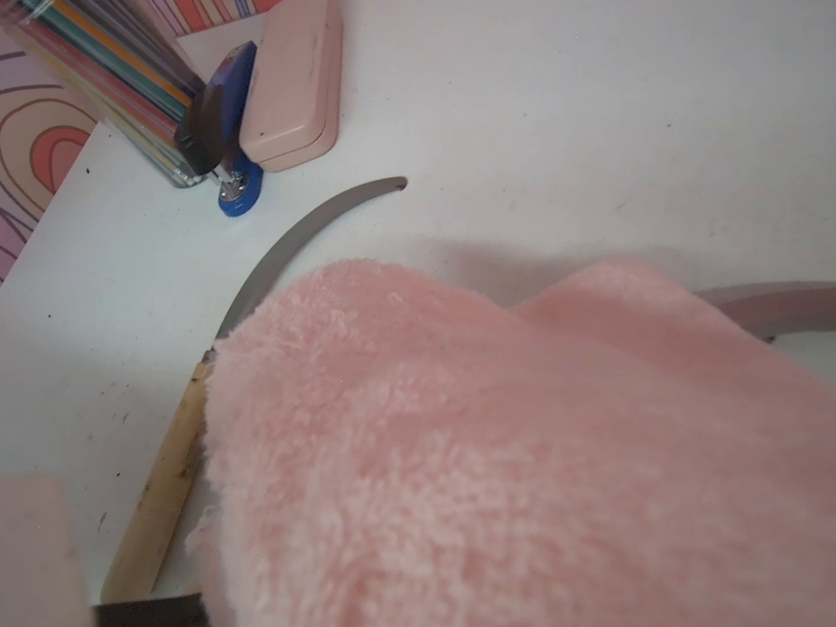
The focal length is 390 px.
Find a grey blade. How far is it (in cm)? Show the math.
Location: (835, 306)
Endpoints: (826, 284), (827, 331)
Size in pixels = √((827 - 826)² + (331 - 284)²) = 47 px
Actual size ≈ 1.7 cm
Distance = focal length · actual size / size in pixels = 390 · 1.7 / 47 = 14.1 cm
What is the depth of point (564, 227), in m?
0.20
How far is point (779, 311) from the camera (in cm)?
14.6
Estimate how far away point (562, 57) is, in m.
0.24
